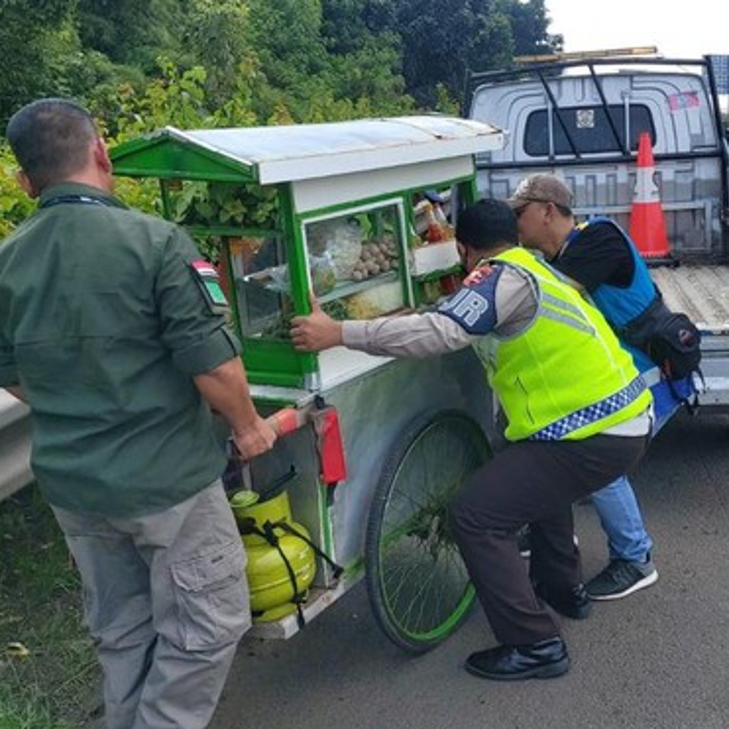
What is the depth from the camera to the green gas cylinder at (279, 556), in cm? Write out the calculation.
Edges: (251, 491), (274, 621)
Actual size across the view ≈ 39.5 cm
Apparent size = √((274 - 251)² + (621 - 491)²) = 132 px
Focal length ≈ 1120 px
Depth = focal length × actual size / apparent size = 1120 × 39.5 / 132 = 335.2 cm
